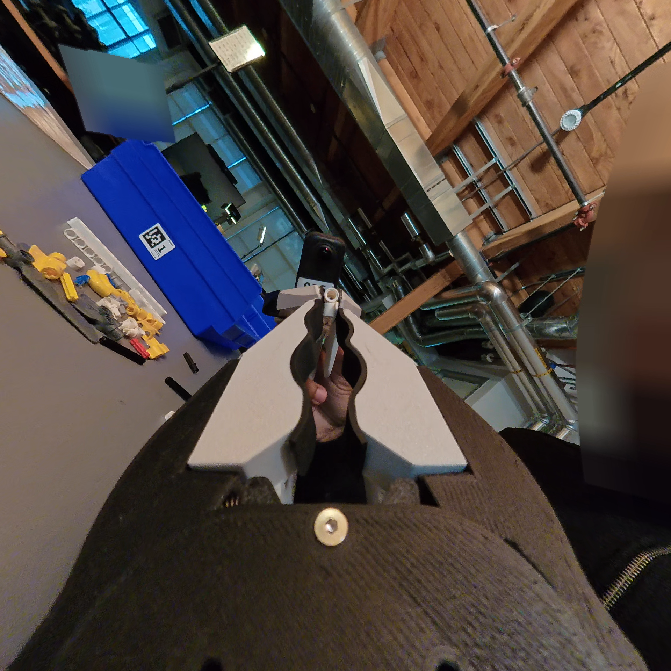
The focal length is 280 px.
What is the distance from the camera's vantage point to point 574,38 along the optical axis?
1.84 metres

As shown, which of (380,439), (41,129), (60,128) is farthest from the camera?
(60,128)

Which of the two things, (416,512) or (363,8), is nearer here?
(416,512)

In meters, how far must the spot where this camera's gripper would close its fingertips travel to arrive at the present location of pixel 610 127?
2.98

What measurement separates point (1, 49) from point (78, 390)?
0.70 metres

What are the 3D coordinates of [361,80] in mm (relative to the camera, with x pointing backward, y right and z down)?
(-2398, 219, -2169)

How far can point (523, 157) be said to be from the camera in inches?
97.71

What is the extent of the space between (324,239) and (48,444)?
0.26 meters

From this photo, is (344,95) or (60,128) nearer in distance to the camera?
(60,128)

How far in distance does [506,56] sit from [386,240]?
113.21 inches

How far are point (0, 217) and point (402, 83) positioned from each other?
13.237ft

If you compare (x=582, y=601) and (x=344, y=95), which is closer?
(x=582, y=601)

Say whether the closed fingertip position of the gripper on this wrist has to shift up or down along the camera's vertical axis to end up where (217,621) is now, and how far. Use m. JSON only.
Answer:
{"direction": "down", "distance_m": 0.055}

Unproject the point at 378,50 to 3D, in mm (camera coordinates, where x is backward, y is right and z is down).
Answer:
(-2954, 449, -2991)

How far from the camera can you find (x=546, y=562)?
0.05 meters

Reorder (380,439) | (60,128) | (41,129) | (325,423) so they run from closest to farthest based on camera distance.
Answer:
(380,439) < (325,423) < (41,129) < (60,128)

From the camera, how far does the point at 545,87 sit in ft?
6.89

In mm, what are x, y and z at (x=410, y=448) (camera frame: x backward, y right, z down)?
(-68, 18, 27)

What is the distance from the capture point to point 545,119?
2209 millimetres

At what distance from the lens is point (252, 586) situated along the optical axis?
43 millimetres

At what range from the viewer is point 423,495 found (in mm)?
60

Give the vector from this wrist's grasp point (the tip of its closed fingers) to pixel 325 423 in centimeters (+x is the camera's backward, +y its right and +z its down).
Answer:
(-13.1, -1.0, 10.3)

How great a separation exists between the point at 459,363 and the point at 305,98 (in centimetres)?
444.0

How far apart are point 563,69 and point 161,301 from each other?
9.940ft

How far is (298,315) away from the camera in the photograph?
0.394 ft

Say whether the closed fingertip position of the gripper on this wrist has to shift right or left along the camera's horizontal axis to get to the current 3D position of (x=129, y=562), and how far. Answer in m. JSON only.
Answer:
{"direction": "left", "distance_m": 0.036}

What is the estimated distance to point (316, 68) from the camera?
356.5 cm
